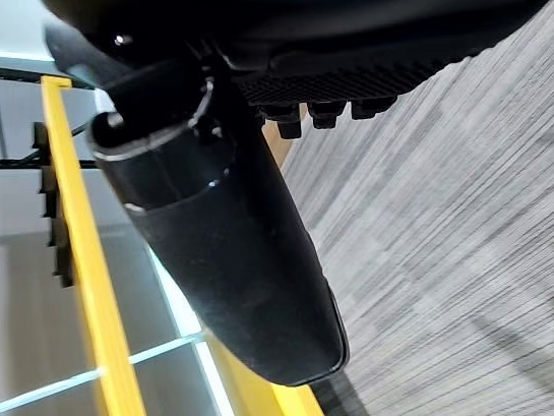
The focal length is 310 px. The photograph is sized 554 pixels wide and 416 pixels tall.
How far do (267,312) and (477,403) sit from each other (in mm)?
779

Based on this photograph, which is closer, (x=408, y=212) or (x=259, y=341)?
(x=259, y=341)

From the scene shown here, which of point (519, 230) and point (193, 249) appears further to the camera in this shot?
point (519, 230)

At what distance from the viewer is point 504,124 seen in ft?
1.806

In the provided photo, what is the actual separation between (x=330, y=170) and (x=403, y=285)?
385 mm

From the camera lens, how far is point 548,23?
489mm

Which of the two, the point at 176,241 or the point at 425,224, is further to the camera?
the point at 425,224

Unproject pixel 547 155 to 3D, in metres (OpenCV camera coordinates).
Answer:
(0.457, -0.090, 0.497)

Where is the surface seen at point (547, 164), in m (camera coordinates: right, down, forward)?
(0.457, -0.074, 0.498)

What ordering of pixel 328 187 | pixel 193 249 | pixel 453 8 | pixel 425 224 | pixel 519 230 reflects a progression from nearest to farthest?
pixel 453 8 → pixel 193 249 → pixel 519 230 → pixel 425 224 → pixel 328 187

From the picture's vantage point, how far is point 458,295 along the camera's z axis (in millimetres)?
638

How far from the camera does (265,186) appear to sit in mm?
68

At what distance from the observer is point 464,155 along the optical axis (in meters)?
0.615

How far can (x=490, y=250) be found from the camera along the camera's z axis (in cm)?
58.1

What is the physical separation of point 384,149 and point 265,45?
2.550 feet

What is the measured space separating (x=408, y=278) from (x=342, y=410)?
51.1cm

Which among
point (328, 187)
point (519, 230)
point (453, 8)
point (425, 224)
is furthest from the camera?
point (328, 187)

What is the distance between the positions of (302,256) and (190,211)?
32 millimetres

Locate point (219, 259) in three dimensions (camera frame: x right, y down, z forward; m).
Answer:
(-0.013, 0.011, 0.068)

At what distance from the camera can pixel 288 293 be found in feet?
0.255

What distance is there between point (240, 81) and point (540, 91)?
656mm

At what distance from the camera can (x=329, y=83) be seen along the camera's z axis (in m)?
0.067

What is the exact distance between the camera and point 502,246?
1.846 ft
